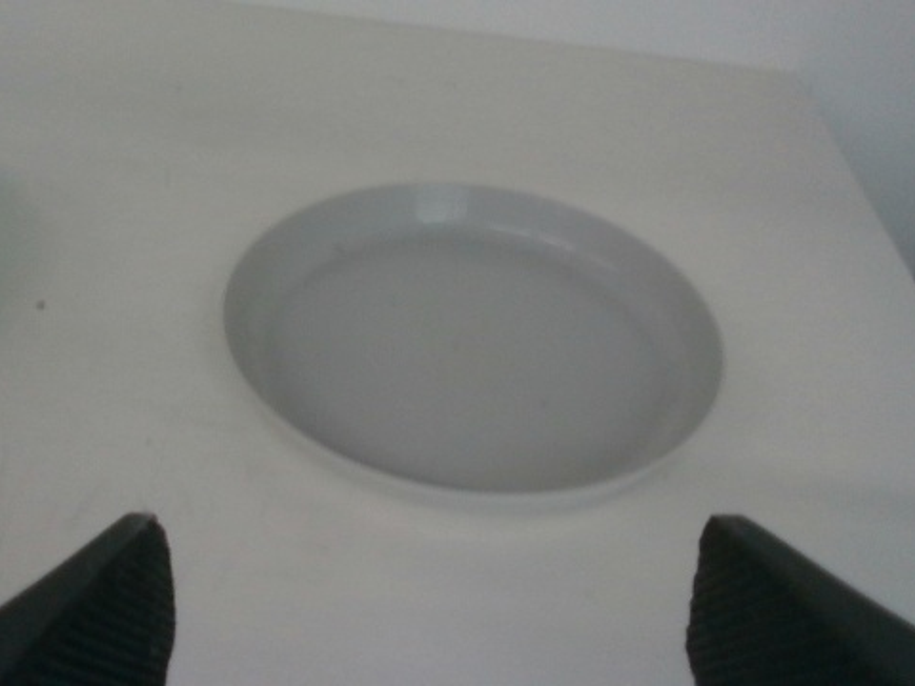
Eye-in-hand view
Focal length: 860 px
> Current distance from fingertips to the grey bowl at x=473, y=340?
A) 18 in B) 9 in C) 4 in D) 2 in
B
